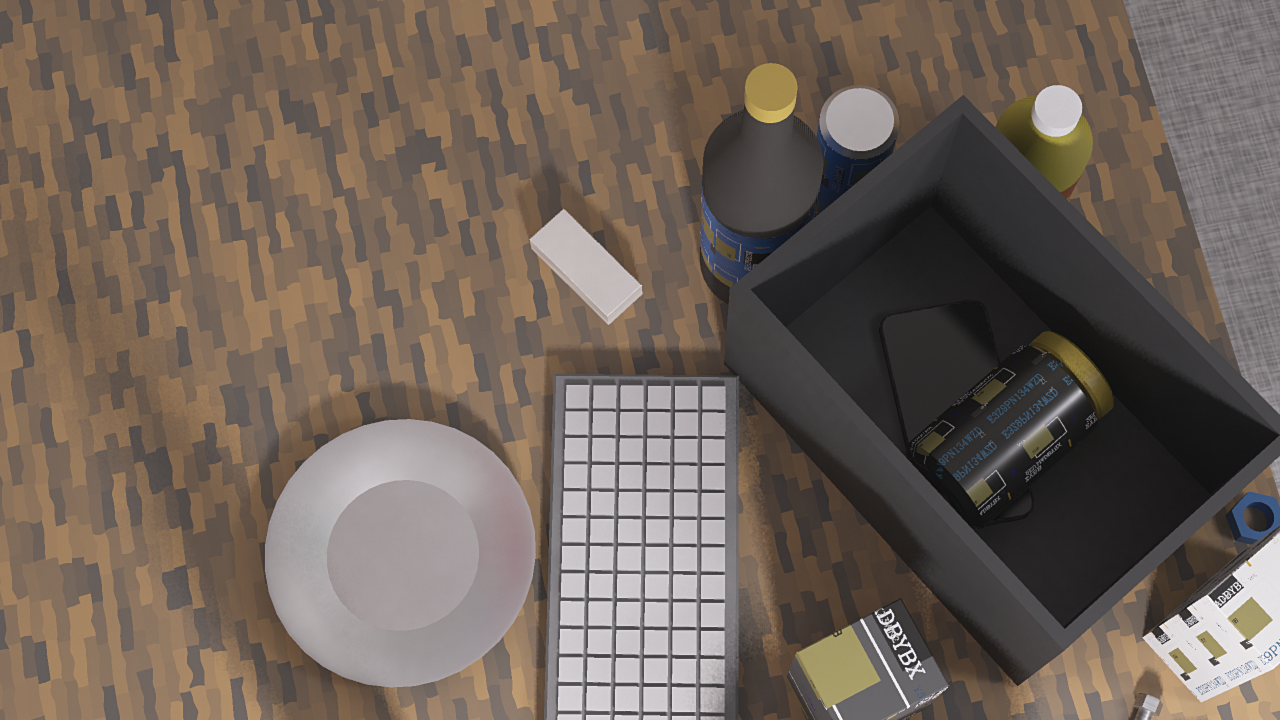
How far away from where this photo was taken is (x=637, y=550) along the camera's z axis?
135.6 cm

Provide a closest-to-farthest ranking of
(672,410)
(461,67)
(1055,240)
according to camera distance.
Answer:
(1055,240) → (672,410) → (461,67)

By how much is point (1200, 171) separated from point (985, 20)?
0.760 metres

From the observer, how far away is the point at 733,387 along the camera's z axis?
4.560ft

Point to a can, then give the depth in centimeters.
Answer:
(853, 138), 131.2 centimeters

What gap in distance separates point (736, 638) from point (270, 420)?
362 mm

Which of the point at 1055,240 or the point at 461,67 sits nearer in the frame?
the point at 1055,240

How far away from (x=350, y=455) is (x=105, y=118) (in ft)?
1.068

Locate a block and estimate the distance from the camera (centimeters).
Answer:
(586,266), 140.9 centimeters

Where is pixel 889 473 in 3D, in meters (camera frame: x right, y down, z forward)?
(0.155, 0.070, 1.234)

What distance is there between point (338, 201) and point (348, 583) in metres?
0.282

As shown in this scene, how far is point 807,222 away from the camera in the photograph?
1.290 metres

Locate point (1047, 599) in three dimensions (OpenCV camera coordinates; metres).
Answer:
(0.278, 0.163, 1.355)

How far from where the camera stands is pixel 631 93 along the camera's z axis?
4.821 feet

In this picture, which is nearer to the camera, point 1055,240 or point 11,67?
point 1055,240

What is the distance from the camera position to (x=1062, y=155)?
129.2 cm

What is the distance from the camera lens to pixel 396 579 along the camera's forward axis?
1366 millimetres

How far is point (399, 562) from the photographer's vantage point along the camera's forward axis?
1369mm

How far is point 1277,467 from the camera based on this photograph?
206.0cm
